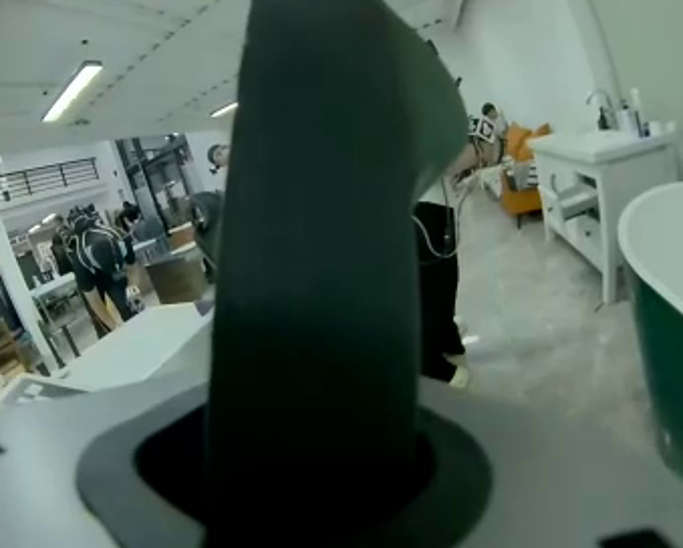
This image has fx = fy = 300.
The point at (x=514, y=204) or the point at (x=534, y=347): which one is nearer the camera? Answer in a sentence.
Between the point at (x=514, y=204) and the point at (x=534, y=347), the lens is nearest to the point at (x=534, y=347).
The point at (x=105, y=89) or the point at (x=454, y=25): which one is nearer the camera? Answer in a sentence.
Between the point at (x=105, y=89) and the point at (x=454, y=25), the lens is nearest to the point at (x=105, y=89).
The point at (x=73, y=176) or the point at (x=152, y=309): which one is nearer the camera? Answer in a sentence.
Between the point at (x=73, y=176) and the point at (x=152, y=309), the lens is nearest to the point at (x=152, y=309).
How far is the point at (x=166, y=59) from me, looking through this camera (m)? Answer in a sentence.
From the viewpoint of this photo, the point at (x=166, y=59) is 2.57m away.
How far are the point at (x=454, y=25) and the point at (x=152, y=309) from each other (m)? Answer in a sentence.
A straight line from the point at (x=454, y=25) to the point at (x=152, y=309) would be 5.43m long.
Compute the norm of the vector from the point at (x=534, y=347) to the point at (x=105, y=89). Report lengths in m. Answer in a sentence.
A string stretched from the point at (x=534, y=347) to the point at (x=105, y=89) would measure 4.74m.
